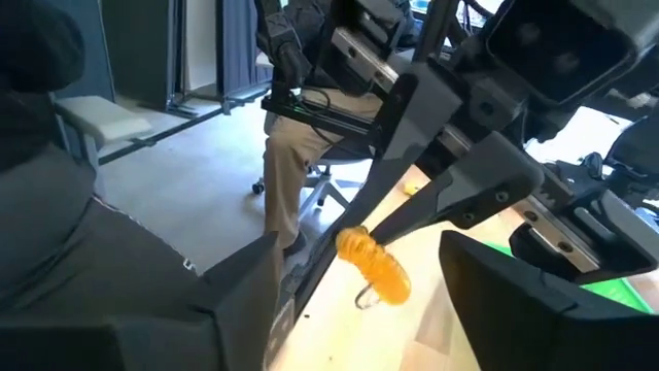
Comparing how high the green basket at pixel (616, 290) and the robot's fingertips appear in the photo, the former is lower.
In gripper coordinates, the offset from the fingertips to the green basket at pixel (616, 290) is 275 millimetres right, 163 millimetres down and 183 millimetres forward.
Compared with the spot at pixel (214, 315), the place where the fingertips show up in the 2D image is higher.
